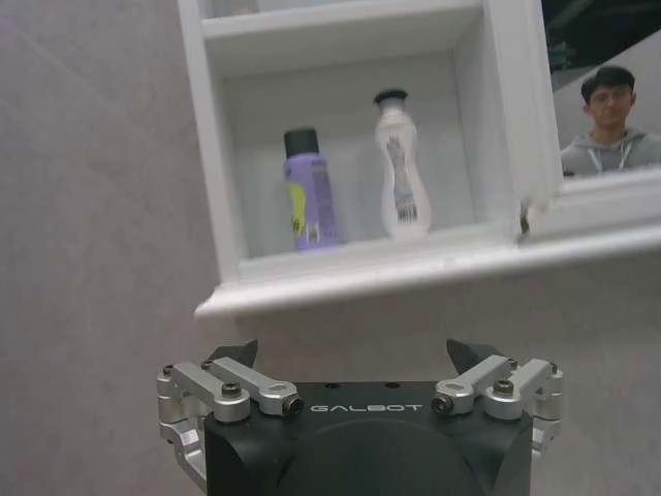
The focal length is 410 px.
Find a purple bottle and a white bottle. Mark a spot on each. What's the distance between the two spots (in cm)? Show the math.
Purple bottle: pixel (308, 185), depth ≈ 39.2 cm
White bottle: pixel (405, 202), depth ≈ 39.7 cm
Offset in the image plane ≈ 9.6 cm
Depth offset = 39.7 - 39.2 = 0.5 cm
Straight-line distance = √(offset in the image plane² + depth offset²) = √(9.6² + 0.5²) = 9.6 cm
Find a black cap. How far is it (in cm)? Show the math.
Location: (302, 140)
Edges: (285, 144), (317, 138)
Apparent size = √((317 - 285)² + (144 - 138)²) = 33 px
Actual size ≈ 3.2 cm
Depth = focal length · actual size / apparent size = 410 · 3.2 / 33 = 39.8 cm
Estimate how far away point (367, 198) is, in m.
0.472
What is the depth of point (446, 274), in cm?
35.8
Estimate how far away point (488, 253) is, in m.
0.366
